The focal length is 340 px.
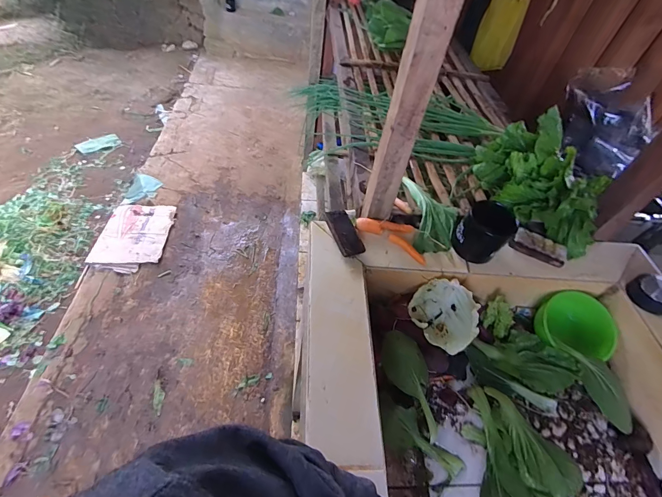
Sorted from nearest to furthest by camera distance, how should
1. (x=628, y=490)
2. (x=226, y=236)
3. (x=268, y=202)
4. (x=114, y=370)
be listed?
1. (x=628, y=490)
2. (x=114, y=370)
3. (x=226, y=236)
4. (x=268, y=202)

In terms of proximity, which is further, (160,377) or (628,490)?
(160,377)

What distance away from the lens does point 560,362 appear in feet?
2.040

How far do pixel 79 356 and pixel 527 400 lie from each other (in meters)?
1.560

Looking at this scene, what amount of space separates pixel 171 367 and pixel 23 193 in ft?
4.892

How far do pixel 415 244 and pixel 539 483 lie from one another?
43.0 centimetres

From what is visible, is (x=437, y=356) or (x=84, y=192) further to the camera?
(x=84, y=192)

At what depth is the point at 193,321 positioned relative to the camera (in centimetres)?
150.5

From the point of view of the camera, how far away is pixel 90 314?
1470mm

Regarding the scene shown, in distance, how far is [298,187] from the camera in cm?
210.6

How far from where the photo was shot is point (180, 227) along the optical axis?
1825 mm

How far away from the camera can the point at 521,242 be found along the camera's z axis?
25.76 inches

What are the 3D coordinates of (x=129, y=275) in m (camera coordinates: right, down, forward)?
(-0.951, 0.126, 1.602)

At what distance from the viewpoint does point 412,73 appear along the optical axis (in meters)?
0.444

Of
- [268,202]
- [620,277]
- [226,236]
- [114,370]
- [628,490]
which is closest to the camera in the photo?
[628,490]

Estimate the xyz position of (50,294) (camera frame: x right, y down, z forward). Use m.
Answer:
(-1.342, 0.218, 1.626)

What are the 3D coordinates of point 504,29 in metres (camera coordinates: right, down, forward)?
(0.816, -1.027, 1.600)

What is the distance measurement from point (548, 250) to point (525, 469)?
14.98 inches

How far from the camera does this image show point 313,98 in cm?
175.5

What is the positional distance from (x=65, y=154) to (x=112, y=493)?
9.110 feet

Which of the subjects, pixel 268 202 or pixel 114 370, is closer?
pixel 114 370

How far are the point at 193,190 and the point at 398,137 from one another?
179.3cm

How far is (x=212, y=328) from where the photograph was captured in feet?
4.908
